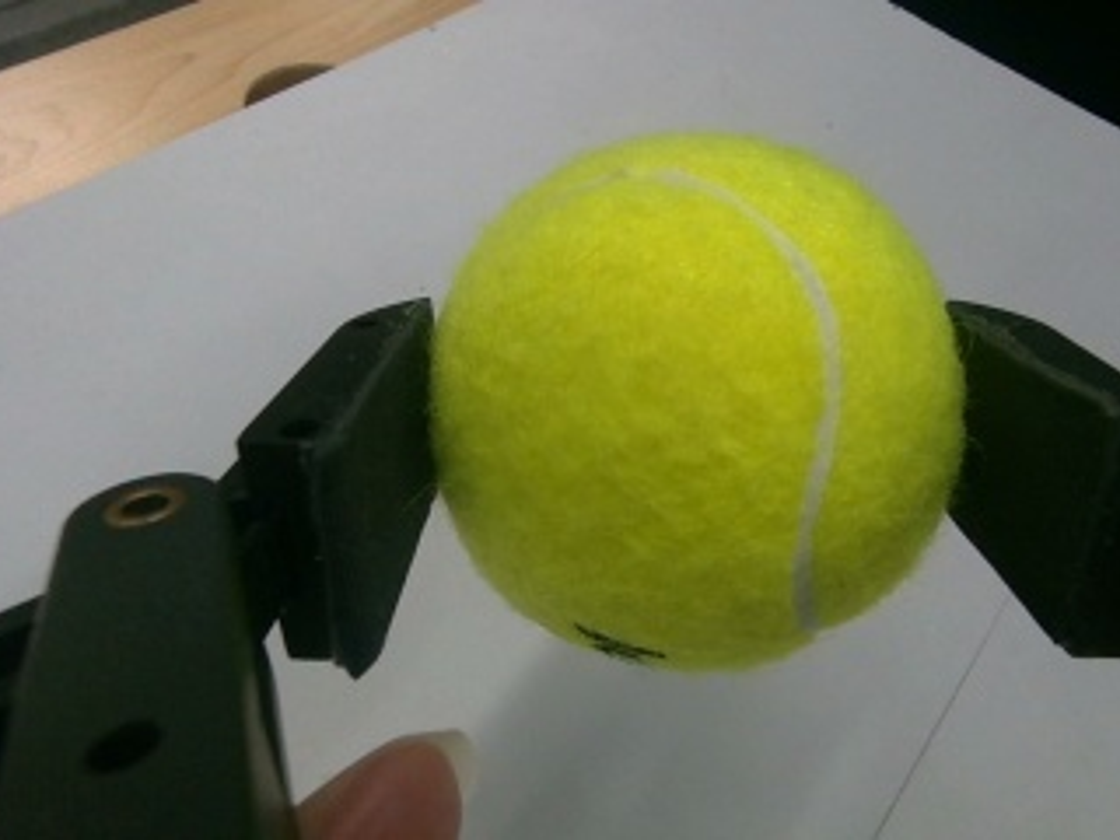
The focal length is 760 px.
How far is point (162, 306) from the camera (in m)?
0.223
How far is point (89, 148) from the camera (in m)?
0.284
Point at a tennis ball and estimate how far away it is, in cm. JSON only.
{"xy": [694, 369], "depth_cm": 8.0}
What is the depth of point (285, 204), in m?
0.252
